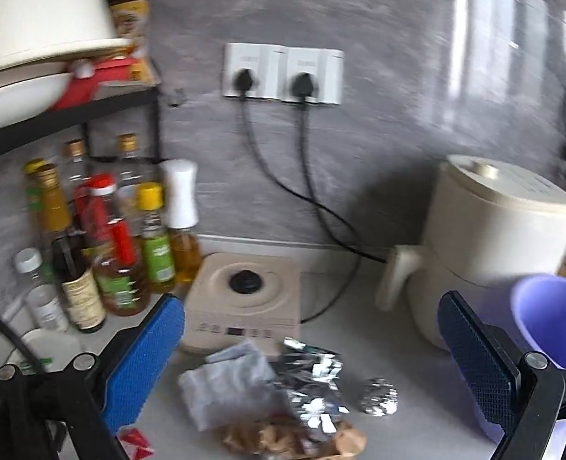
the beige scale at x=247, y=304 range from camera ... 47.0 centimetres.
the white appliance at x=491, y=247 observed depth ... 31.9 centimetres.
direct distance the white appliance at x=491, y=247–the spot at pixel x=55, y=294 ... 58.9 centimetres.
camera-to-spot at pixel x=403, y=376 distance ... 38.1 centimetres.
